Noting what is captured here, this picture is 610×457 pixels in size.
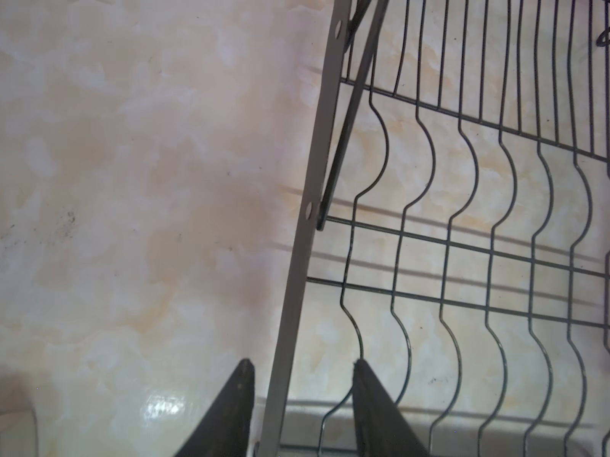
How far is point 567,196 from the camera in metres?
0.22

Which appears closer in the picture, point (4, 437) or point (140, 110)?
point (4, 437)

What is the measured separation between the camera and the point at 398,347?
18.5 centimetres

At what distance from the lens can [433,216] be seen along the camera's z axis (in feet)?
0.65

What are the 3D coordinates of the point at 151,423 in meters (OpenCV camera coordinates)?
(-0.093, 0.111, 0.153)

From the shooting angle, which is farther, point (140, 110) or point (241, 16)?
point (241, 16)

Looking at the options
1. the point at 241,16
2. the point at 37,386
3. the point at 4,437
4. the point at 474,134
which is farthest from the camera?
the point at 474,134

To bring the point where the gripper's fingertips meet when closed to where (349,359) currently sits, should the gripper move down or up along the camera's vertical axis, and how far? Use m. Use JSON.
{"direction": "down", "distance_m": 0.035}

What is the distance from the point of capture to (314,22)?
20.2 cm

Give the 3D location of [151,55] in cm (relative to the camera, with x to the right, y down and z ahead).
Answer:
(-10.7, -11.3, 17.5)

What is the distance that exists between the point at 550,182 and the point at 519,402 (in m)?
0.17

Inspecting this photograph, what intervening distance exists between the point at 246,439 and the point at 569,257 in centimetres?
27.7

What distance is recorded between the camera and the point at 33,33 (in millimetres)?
162

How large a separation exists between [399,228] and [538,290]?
0.13 metres

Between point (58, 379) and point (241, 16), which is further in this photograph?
point (241, 16)

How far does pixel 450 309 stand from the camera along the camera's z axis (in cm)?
19.3

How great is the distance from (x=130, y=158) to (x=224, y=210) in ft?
0.22

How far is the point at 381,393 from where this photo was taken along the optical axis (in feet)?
0.24

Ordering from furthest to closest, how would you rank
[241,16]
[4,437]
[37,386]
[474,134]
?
[474,134] > [241,16] > [37,386] > [4,437]

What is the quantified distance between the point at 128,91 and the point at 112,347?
0.507ft

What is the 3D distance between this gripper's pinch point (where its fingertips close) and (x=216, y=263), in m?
0.10

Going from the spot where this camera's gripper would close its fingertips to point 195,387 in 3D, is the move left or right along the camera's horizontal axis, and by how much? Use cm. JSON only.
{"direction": "left", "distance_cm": 6.7}

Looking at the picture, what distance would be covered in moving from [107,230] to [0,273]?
59mm

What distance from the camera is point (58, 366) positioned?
0.15m

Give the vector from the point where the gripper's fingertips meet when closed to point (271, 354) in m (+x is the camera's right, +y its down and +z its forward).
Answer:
(-0.020, 0.028, 0.076)

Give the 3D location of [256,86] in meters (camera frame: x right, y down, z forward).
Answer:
(-0.036, -0.098, 0.188)

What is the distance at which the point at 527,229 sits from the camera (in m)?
0.21
